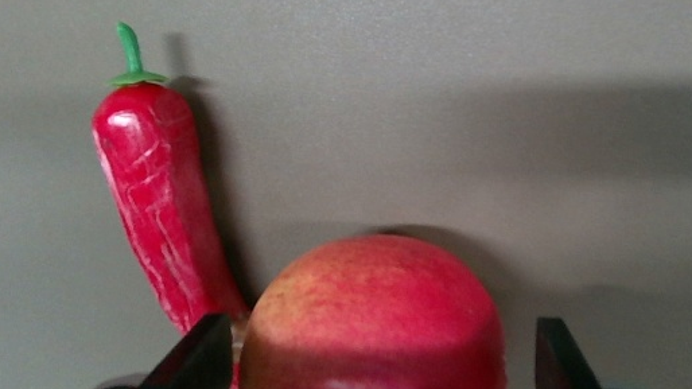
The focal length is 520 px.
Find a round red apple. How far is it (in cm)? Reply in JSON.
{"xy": [372, 351], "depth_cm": 12.6}
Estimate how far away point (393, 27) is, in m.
0.173
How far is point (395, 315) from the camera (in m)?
0.130
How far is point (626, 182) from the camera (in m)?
0.165
